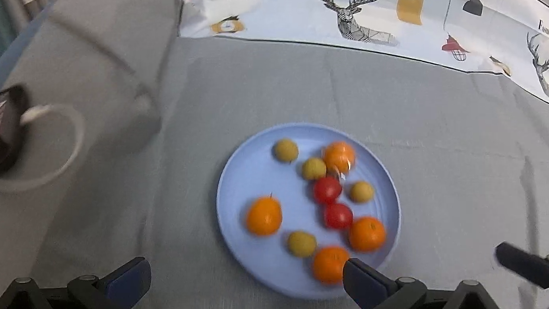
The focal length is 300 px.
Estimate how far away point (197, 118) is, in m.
0.372
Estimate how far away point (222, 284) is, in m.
0.273
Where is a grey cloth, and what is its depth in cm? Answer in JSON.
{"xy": [479, 161], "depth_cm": 34.6}
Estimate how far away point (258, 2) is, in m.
0.496
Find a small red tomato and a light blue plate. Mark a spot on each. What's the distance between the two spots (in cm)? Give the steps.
Small red tomato: at (326, 189), depth ≈ 29.5 cm
Light blue plate: at (253, 173), depth ≈ 32.1 cm
Difference in the image plane ≈ 7.6 cm
Depth difference = 32.1 − 29.5 = 2.6 cm
Distance = √(difference in the image plane² + depth difference²) = √(7.6² + 2.6²) = 8.0 cm
